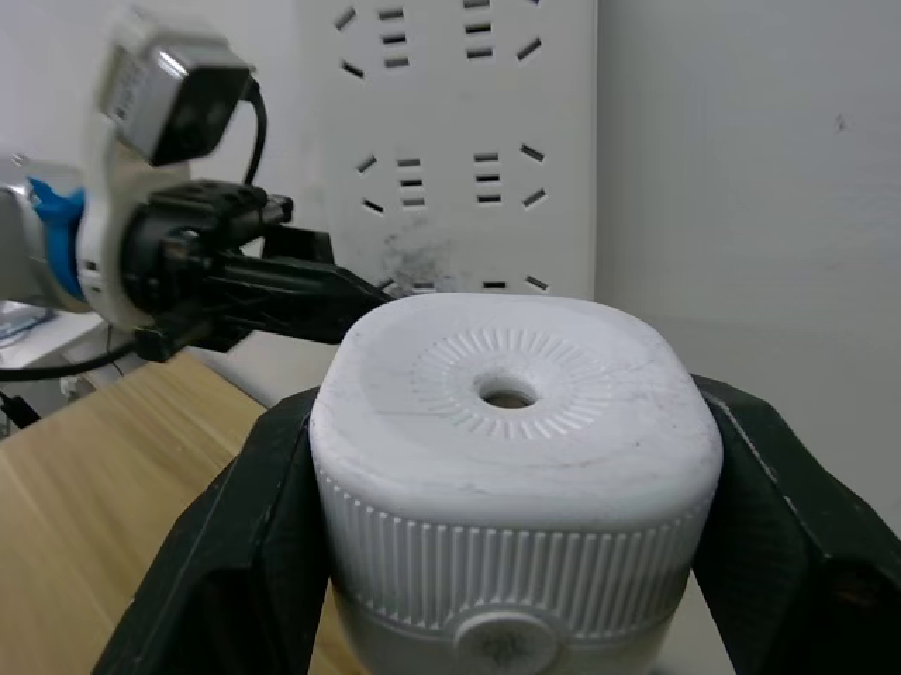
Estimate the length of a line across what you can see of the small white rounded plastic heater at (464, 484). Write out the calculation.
Actual size ≈ 4.9 cm
Opposite edges: (320, 484), (715, 484)
Size in pixels = 715 - 320 = 395 px
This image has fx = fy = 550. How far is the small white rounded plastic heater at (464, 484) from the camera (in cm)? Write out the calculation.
Depth = focal length · actual size / size in pixels = 550 · 4.9 / 395 = 6.8 cm
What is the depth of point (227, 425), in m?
0.531
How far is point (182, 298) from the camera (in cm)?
18.9
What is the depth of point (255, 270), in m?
0.184
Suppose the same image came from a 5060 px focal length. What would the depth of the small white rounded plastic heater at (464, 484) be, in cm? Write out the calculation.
Depth = focal length · actual size / size in pixels = 5060 · 4.9 / 395 = 62.8 cm
